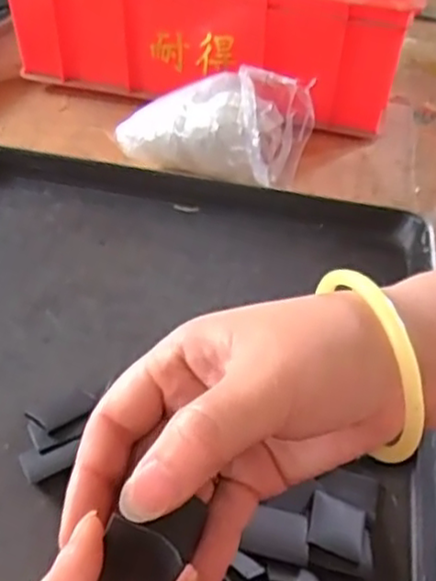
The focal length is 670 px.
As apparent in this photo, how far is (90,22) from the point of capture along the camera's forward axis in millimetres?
619

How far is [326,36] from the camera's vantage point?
1.905ft

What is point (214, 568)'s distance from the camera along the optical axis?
23.6 cm

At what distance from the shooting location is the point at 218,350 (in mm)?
237

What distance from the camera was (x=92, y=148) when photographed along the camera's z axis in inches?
23.76

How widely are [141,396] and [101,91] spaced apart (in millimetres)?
501

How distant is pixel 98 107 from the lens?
2.145 feet

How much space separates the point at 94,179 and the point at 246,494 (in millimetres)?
349

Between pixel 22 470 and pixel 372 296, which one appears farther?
pixel 22 470

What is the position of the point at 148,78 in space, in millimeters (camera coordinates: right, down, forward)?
(-71, -213, 650)

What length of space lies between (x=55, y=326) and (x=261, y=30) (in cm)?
34.2

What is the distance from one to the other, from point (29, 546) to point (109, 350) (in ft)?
0.397

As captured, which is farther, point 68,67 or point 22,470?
point 68,67

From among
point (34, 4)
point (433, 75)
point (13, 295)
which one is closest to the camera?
point (13, 295)

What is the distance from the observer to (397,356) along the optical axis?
0.765ft

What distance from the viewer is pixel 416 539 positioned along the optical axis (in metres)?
0.325

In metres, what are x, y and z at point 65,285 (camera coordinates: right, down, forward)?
(-0.102, -0.004, 0.454)

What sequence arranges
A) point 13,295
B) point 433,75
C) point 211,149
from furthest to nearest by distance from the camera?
point 433,75 → point 211,149 → point 13,295

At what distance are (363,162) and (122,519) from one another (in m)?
0.464

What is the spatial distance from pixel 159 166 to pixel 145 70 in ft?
0.476

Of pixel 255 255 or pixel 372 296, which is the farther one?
pixel 255 255

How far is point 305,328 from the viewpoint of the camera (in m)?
0.229

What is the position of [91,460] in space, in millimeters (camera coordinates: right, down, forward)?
(-42, 56, 234)
